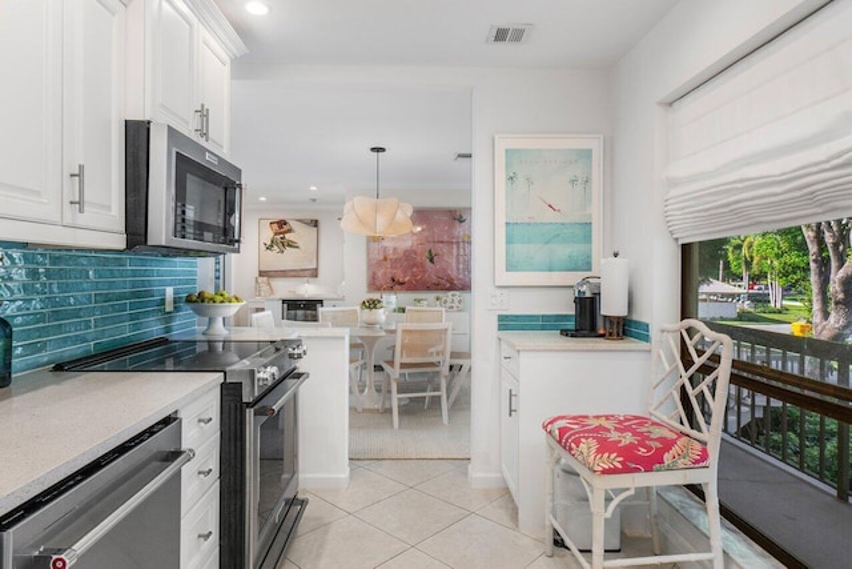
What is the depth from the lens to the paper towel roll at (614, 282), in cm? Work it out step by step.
Opposite edges: (614, 255), (614, 317)
Actual size across the line of sight ≈ 30.1 cm
Apparent size = 317 - 255 = 62 px
Focal length ≈ 510 px
Distance = focal length × actual size / apparent size = 510 × 30.1 / 62 = 247.6 cm
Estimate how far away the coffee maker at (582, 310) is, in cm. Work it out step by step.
Opposite edges: (587, 276), (587, 338)
Actual size across the line of sight ≈ 32.7 cm
Apparent size = 338 - 276 = 62 px
Distance = focal length × actual size / apparent size = 510 × 32.7 / 62 = 269.0 cm
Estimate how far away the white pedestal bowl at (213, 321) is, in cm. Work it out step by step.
Opposite edges: (187, 304), (244, 303)
Actual size across the line of sight ≈ 28.2 cm
Apparent size = √((244 - 187)² + (304 - 303)²) = 57 px
Distance = focal length × actual size / apparent size = 510 × 28.2 / 57 = 252.3 cm
